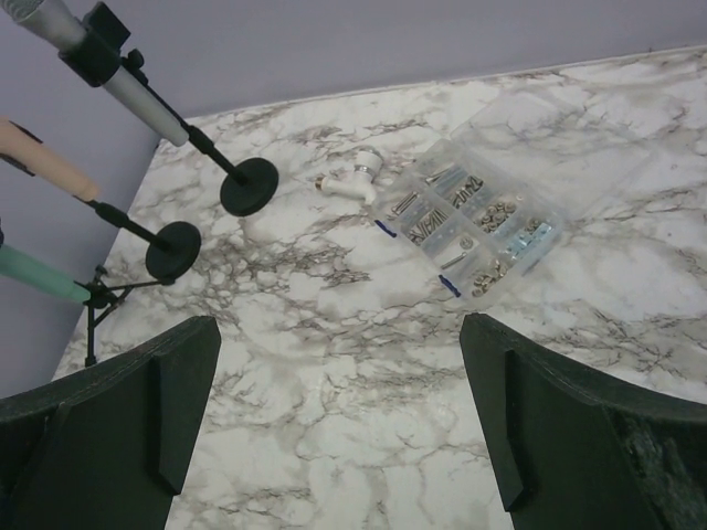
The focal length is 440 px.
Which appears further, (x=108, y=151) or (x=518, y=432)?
(x=108, y=151)

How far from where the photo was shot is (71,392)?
0.081 metres

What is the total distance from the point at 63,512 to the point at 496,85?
670mm

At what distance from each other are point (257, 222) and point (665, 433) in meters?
0.674

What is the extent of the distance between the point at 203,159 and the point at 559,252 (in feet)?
2.104

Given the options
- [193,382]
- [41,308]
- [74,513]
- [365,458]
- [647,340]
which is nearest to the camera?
[74,513]

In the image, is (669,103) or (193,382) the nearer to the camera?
(193,382)

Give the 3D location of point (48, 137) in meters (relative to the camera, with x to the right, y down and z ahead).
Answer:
(-0.542, -0.229, 0.754)

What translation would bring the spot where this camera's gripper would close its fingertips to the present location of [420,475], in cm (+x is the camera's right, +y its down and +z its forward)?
(7.2, 19.6, 29.9)

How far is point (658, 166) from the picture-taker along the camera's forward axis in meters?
0.480

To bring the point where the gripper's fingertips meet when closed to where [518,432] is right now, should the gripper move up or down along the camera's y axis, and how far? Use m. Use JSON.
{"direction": "down", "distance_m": 0.018}

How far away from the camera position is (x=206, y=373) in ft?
0.444

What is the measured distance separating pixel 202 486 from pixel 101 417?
0.542 meters

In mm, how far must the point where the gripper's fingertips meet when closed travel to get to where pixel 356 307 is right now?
410

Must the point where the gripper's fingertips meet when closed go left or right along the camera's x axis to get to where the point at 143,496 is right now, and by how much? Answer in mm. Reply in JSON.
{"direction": "left", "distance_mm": 42}

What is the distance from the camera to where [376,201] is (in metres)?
0.601

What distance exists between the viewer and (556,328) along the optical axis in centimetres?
45.4

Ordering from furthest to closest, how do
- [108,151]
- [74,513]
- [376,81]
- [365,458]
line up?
[108,151] → [376,81] → [365,458] → [74,513]

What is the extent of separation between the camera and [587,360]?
0.430 m

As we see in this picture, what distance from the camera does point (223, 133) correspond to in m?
0.826

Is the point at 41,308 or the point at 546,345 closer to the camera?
the point at 546,345

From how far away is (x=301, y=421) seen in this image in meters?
0.525

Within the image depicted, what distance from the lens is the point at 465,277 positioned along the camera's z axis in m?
0.512

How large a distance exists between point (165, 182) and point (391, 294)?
543 mm

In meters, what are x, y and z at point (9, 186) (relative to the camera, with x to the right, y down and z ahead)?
(-0.571, -0.134, 0.704)

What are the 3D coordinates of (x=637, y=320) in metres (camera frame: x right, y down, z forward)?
(0.280, 0.053, 0.427)

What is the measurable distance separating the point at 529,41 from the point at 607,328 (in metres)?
0.390
